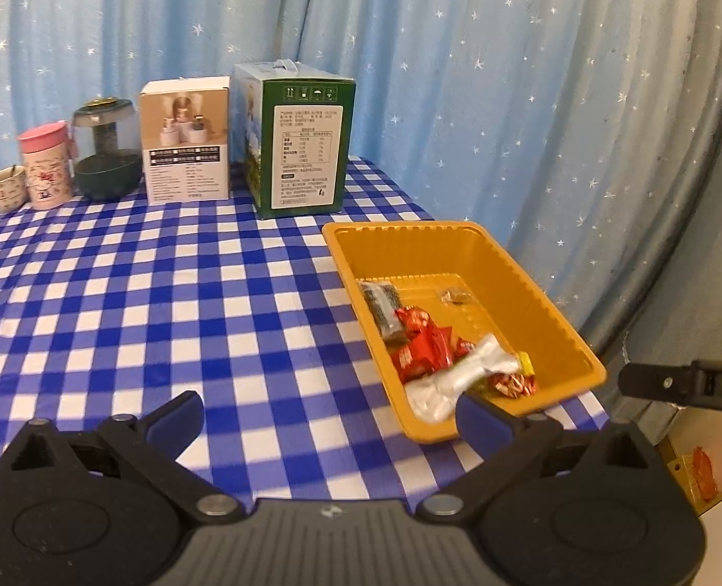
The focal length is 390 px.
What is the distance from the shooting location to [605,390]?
1097 millimetres

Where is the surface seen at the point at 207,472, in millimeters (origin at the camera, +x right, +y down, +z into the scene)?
(-112, 133, 248)

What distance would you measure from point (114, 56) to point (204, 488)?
0.921 meters

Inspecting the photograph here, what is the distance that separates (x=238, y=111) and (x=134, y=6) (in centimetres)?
39.8

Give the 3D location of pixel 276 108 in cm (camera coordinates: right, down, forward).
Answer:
(-10.2, -23.1, 43.6)

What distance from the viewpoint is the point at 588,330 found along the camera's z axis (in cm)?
120.6

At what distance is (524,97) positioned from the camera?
787mm

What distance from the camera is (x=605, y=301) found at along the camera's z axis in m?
1.126

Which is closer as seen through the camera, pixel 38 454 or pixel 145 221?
pixel 38 454

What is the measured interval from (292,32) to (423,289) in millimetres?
591

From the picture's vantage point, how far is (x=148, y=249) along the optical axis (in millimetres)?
434

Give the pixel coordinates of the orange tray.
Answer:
[555,305]

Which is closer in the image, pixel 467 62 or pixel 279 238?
pixel 279 238

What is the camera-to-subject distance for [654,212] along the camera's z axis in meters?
0.903

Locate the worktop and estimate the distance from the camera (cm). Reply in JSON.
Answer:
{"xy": [135, 305], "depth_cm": 35.9}

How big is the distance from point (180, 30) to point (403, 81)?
503 mm

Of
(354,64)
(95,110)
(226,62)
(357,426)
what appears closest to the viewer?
(357,426)

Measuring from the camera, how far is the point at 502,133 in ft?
2.723

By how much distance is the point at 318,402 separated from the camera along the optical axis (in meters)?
0.317
